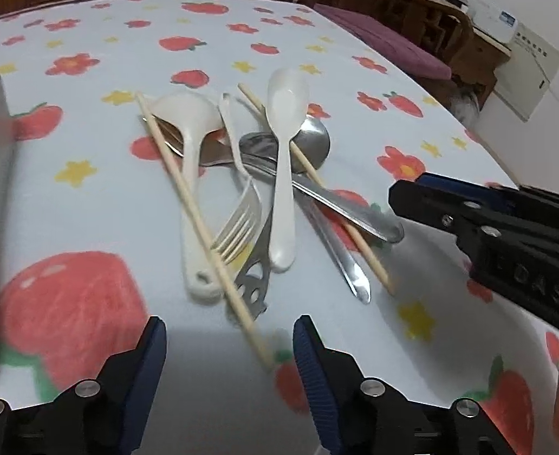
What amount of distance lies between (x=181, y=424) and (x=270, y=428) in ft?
0.121

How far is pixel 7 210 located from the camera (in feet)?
0.475

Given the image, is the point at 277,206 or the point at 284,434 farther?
the point at 277,206

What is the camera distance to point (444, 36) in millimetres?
1021

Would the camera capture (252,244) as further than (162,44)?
No

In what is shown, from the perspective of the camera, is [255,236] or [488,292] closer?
[255,236]

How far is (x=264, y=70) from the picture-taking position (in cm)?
32.0

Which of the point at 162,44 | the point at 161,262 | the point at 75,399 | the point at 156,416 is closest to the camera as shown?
the point at 75,399

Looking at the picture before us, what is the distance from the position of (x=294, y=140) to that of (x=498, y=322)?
0.192 metres

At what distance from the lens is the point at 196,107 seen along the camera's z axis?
8.19 inches

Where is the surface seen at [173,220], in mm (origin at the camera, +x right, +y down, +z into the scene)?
(-57, -4, 172)

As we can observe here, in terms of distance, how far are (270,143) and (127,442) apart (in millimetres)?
201

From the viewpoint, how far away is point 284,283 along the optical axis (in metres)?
0.167

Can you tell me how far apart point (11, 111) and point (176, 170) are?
0.172 meters

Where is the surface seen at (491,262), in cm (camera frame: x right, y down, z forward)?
(6.9, 1.0, 9.2)

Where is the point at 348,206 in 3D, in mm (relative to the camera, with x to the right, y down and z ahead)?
(41, -12, 195)

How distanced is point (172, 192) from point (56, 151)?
0.092 metres

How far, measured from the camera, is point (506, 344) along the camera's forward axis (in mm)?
182

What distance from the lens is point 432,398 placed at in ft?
0.479

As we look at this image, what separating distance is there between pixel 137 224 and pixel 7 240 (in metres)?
0.076

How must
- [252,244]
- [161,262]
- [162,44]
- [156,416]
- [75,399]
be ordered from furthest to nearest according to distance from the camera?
[162,44] → [252,244] → [161,262] → [156,416] → [75,399]

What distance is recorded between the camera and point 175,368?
0.412 ft

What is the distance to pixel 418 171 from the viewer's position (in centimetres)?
27.3
